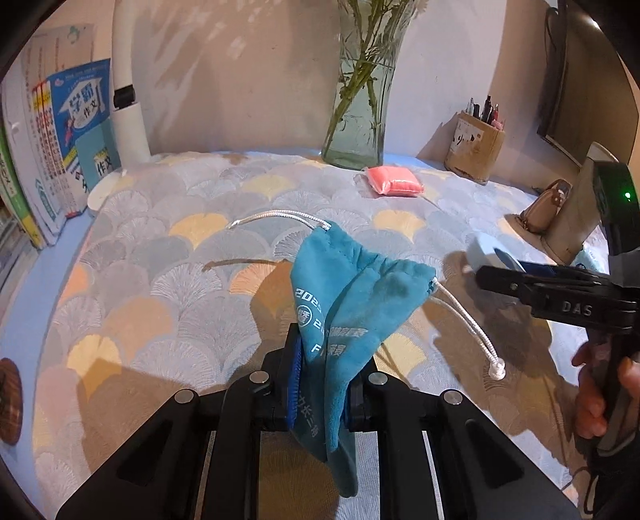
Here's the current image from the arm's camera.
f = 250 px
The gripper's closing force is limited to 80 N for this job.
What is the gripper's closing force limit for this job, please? 80 N
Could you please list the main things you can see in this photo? A drawstring pouch in a gripper, a small pink packet, a glass vase with stems, books, a pen holder, a wall-mounted screen and a hand holding a black device on a patterned tablecloth.
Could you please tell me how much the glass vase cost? The photo can't show its price.
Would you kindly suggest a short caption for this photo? Gripper holding a drawstring pouch over a table
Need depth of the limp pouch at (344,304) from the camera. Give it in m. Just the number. 0.118
